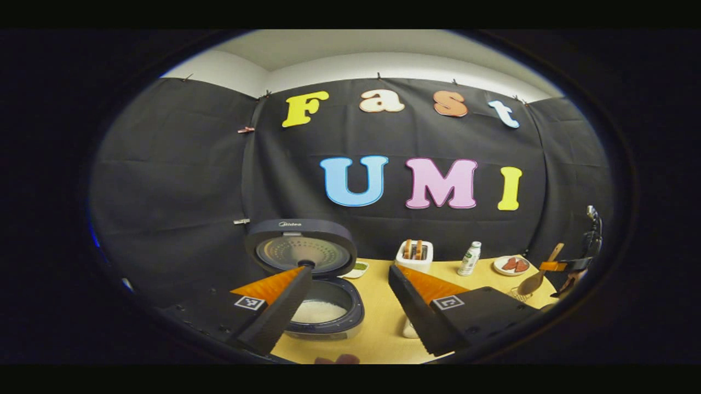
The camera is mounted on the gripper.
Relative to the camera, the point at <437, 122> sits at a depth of 27.7 inches.
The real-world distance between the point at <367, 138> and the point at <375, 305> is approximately 31.4 inches.
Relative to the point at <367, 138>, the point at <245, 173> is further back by 5.6 inches.
